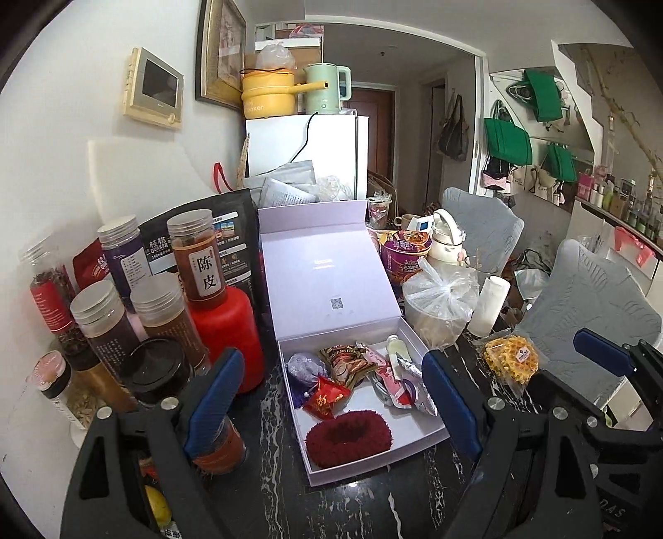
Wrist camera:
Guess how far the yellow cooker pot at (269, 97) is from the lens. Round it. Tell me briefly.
Around 0.79 m.
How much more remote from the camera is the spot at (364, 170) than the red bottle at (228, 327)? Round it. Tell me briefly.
It's 0.73 m deeper.
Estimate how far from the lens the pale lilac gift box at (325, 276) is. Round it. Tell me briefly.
Estimated at 0.46 m.
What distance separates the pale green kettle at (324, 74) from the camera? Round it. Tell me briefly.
Depth: 0.80 m.
